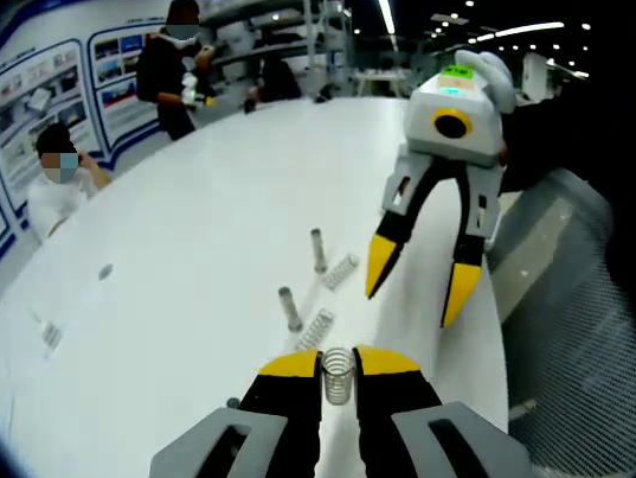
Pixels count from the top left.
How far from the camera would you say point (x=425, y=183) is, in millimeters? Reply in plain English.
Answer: Depth: 187mm.
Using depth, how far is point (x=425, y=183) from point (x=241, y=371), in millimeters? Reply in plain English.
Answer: Roughly 239mm.
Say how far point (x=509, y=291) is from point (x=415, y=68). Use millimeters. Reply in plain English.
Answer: Best guess: 5335mm.
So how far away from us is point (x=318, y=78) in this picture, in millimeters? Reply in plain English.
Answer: Maybe 1950mm.
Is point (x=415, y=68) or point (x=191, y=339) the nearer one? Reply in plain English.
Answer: Point (x=191, y=339) is nearer the lens.
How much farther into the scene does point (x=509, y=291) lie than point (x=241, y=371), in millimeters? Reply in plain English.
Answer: About 48mm.
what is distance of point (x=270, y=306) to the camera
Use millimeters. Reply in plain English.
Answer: Approximately 272mm.
